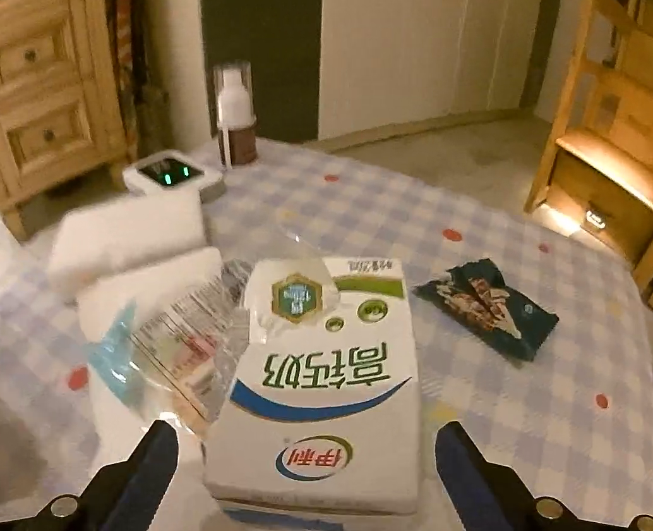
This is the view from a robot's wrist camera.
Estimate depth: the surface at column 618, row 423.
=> approx. 162 mm
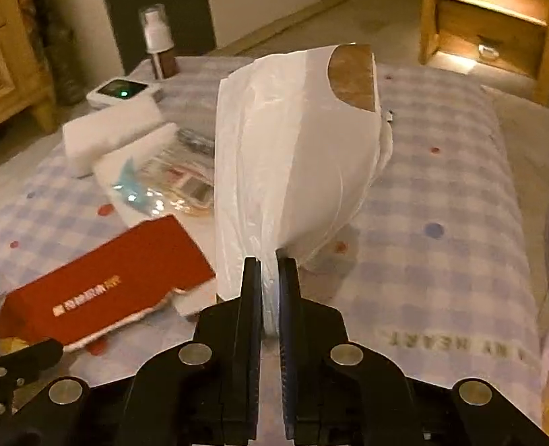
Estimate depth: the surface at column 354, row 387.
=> approx. 76 mm
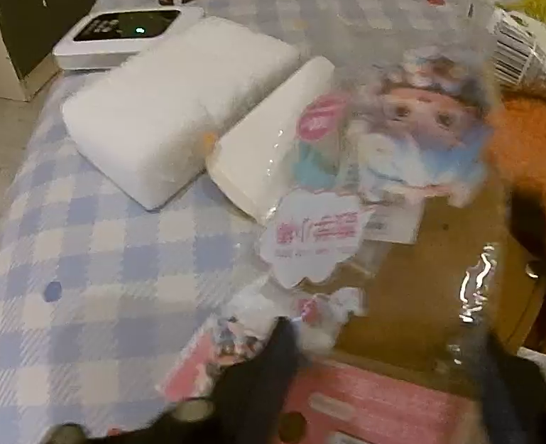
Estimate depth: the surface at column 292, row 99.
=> approx. 186 mm
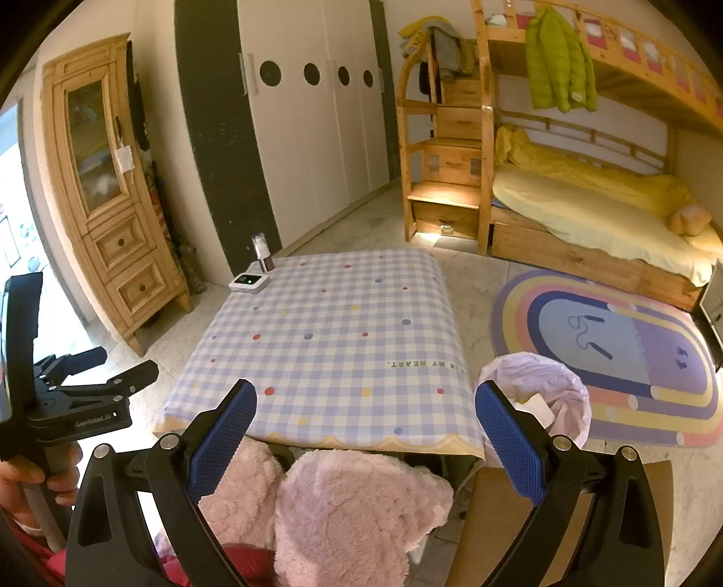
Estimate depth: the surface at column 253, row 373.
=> approx. 398 mm
